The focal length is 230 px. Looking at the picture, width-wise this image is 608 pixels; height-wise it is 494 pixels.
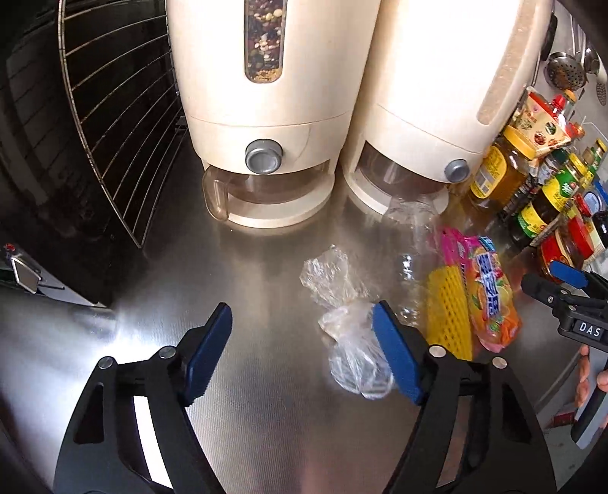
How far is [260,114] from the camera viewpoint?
128 mm

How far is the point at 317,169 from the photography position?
0.792ft

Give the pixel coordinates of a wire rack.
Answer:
(122,114)

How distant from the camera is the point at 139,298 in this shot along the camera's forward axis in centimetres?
18.0

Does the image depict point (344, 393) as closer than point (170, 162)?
Yes

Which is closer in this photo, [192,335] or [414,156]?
[192,335]

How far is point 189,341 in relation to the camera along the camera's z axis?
78 millimetres

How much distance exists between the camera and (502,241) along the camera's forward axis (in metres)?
0.26

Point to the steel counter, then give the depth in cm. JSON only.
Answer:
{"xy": [266, 418], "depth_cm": 14.1}

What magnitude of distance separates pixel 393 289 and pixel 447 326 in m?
0.06

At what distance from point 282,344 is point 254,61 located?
0.648ft

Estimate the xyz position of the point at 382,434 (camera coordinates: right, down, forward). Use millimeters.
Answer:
(64, 155, 136)

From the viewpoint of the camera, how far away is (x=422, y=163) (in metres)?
0.19

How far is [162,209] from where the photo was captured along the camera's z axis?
23.8cm

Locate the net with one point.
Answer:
[445, 315]

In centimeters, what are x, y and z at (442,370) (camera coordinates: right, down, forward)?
(4.7, 4.3, 6.1)

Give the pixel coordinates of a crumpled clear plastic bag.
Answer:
(342, 315)

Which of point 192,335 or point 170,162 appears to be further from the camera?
point 170,162

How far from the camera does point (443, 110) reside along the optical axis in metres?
0.14

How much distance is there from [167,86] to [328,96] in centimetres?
23.0
